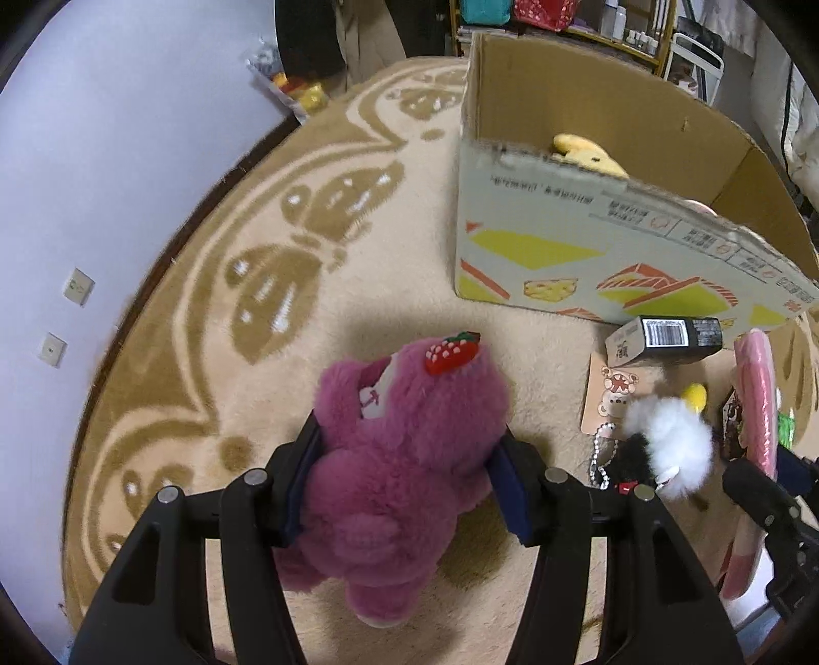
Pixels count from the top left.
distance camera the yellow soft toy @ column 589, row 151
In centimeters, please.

around 16.7 centimeters

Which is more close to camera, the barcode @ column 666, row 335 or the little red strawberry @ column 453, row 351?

the little red strawberry

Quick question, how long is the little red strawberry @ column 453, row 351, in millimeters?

around 19 millimeters

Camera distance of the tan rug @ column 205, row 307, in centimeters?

around 22.2 centimeters

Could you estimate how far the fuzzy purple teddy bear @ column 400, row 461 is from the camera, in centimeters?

around 8.9 centimeters

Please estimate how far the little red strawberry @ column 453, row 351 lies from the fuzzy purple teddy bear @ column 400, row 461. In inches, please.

around 1.4 inches

